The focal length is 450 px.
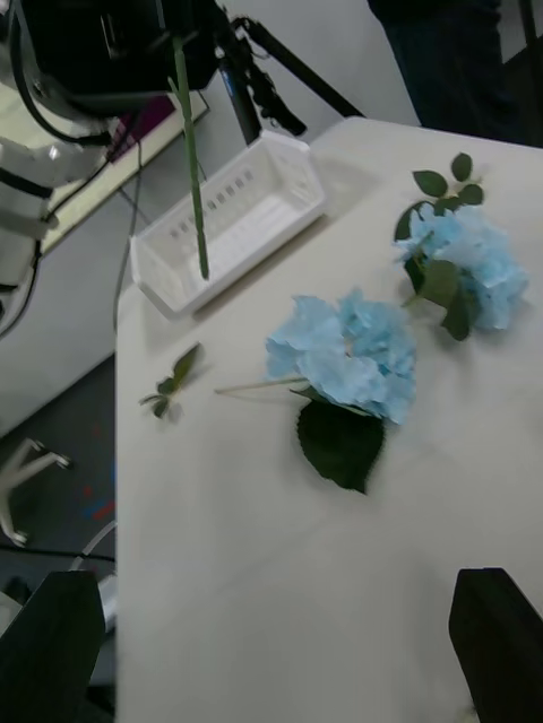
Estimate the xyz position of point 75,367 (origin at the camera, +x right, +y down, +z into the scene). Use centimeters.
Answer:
(-120.0, 2.9, 279.2)

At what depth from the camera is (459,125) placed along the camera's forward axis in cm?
109.9

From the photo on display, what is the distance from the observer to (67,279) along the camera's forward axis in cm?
244.7

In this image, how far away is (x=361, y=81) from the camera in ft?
7.264

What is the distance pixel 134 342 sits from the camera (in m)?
0.894

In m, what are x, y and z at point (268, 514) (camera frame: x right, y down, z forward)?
(0.003, 0.151, 0.441)

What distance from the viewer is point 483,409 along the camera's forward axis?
1.266ft

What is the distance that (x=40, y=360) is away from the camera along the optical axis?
2.700 m

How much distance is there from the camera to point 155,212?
2306 mm

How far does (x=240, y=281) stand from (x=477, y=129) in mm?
780

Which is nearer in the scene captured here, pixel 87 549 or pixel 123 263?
pixel 87 549

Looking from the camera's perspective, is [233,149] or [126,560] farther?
[233,149]

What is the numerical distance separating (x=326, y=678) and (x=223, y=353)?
0.450 metres

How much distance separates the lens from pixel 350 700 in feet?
0.996

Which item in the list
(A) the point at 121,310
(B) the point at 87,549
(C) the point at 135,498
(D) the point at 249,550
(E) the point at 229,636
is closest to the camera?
(E) the point at 229,636

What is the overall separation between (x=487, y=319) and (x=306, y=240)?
40.5 centimetres

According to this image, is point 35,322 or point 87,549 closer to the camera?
point 87,549

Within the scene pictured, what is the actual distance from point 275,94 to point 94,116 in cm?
99.6

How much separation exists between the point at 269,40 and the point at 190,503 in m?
1.222

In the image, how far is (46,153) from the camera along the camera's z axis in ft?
1.199

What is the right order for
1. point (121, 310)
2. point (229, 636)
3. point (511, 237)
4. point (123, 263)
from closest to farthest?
point (229, 636) → point (511, 237) → point (121, 310) → point (123, 263)

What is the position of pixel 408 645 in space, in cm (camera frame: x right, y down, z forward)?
(9.9, 19.6, 30.4)

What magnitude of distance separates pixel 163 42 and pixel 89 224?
2.269 m
